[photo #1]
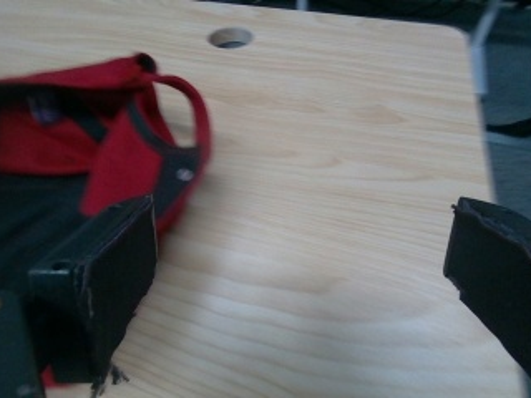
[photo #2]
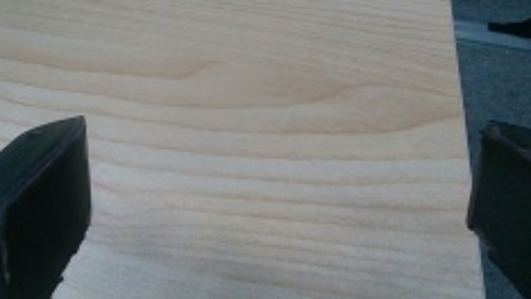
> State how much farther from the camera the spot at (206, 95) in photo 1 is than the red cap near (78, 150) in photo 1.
about 2.8 inches
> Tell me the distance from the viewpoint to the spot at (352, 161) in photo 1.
about 10.7 inches
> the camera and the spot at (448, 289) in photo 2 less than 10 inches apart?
yes
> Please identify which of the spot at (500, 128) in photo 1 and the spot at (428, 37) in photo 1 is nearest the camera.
the spot at (428, 37) in photo 1
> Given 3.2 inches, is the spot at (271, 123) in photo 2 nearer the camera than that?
no
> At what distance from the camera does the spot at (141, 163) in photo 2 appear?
about 6.1 inches
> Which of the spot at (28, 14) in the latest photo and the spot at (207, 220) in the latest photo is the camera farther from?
the spot at (28, 14) in the latest photo
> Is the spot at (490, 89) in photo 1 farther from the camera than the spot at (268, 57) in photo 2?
yes
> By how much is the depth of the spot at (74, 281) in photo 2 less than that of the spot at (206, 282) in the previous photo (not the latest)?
3.3 inches
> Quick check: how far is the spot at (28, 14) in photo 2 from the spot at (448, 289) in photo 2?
about 7.5 inches
